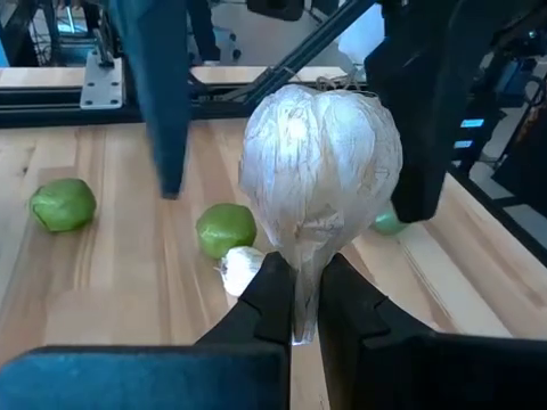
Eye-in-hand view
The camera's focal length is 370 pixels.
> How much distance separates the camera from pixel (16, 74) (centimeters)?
approx. 53.1 centimeters
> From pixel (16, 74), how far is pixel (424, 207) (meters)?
approx. 0.631 meters
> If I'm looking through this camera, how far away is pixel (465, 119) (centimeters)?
approx. 63.8 centimeters
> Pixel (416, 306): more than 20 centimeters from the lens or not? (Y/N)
Y
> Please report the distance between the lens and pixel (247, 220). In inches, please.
approx. 12.3 inches
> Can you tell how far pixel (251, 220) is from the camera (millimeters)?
approx. 316 millimeters
